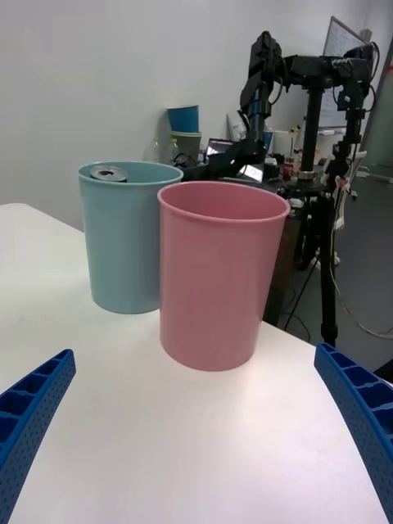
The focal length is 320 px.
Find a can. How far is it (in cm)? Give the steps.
Location: (108, 173)
Edges: (90, 171), (126, 175)
Span in pixels = sqrt((126 - 90)^2 + (175 - 171)^2) = 36 px
True span ≈ 5.1 cm
Distance = focal length * true span / span in pixels = 320 * 5.1 / 36 = 45.3 cm
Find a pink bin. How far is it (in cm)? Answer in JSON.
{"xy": [219, 257], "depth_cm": 35.2}
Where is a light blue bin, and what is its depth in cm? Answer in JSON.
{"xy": [122, 232], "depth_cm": 46.5}
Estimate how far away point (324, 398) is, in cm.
41.2
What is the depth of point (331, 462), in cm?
33.7
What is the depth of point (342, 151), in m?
0.847
